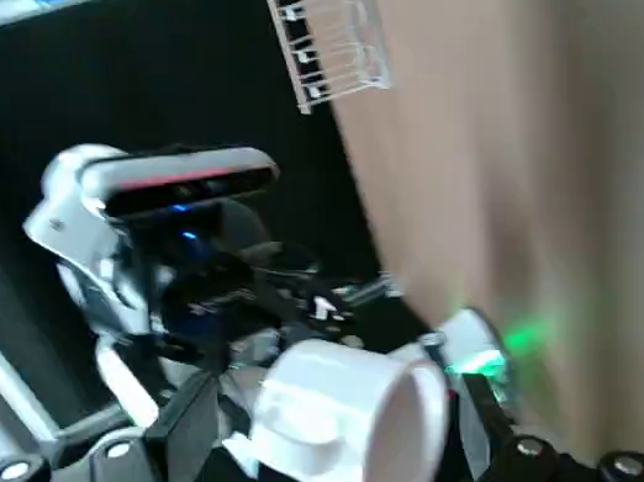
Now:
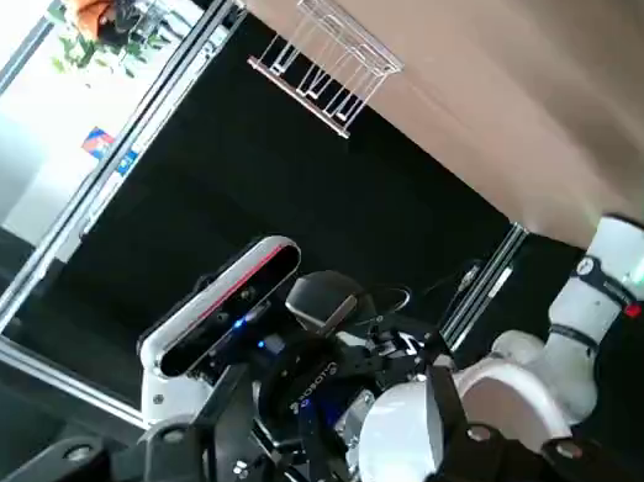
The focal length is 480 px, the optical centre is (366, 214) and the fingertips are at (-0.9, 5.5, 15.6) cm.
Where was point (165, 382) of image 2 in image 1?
[85, 215]
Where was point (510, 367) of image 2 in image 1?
[429, 374]
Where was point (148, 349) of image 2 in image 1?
[98, 176]
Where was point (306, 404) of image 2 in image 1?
[213, 313]
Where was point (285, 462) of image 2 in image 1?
[168, 347]
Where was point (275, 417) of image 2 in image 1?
[171, 307]
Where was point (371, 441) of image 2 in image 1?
[291, 380]
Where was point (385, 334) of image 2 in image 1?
[303, 292]
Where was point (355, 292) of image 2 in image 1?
[280, 241]
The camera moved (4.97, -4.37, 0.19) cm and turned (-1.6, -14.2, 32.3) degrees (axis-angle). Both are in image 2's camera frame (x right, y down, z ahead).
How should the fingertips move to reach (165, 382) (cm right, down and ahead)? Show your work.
In image 1: (85, 215)
Lens distortion: small
Corrected for the turn = (85, 215) rotated by (1.6, 14.2, -32.3) degrees = (257, 307)
Parallax in x = 257 - 165 = 92 px
Pixels from centre = 257 - 366 = -109 px
Depth = (focal length * move right - pixels from centre * move ahead) / parallax = (480 * 4.97 - (-109) * 0.19) / 92 = (2385.6 - (-20.71)) / 92 = 2406.31 / 92 = 26.2 cm
Right of the camera ~ -11.1 cm
Down from the camera ~ 9.3 cm
From the fingertips = (right, down, depth) - fingertips = (-11.1, 9.3, 26.2) - (-0.9, 5.5, 15.6) = (-10.2, 3.8, 10.6) cm
Between the fingers? no
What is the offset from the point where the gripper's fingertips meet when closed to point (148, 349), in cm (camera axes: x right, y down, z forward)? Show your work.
In image 1: (98, 176)
Lens distortion: small
Corrected for the turn = (98, 176) rotated by (1.6, 14.2, -32.3) degrees = (248, 271)
Parallax in x = 248 - 148 = 100 px
Pixels from centre = 248 - 366 = -118 px
Depth = (focal length * move right - pixels from centre * move ahead) / parallax = (480 * 4.97 - (-118) * 0.19) / 100 = (2385.6 - (-22.42)) / 100 = 2408.02 / 100 = 24.1 cm
Right of the camera ~ -11.1 cm
Down from the camera ~ 6.9 cm
From the fingertips = (right, down, depth) - fingertips = (-11.1, 6.9, 24.1) - (-0.9, 5.5, 15.6) = (-10.2, 1.4, 8.5) cm
Between the fingers? no
